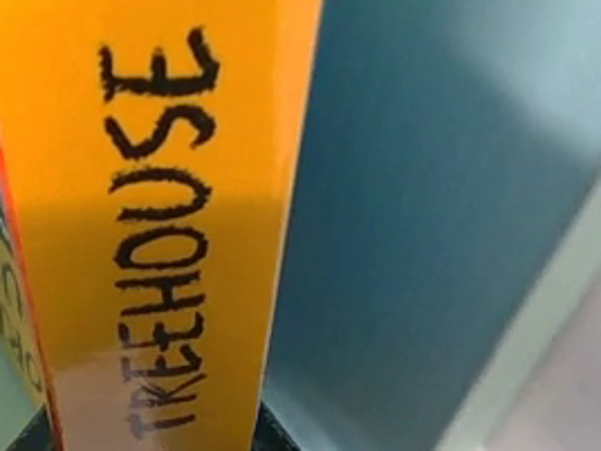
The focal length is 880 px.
The spot at (86, 167) is less than 7.9 cm from camera, true? Yes or no?
Yes.
Tell me the distance between the camera and the spot at (460, 77). [cm] Just the number.
9.8
depth of the spot at (541, 268)
[cm] Just the number.
9.8
Not the pixel distance, the real one: how far is the spot at (310, 178) from the spot at (460, 77), in cm? Just the number.
3.5
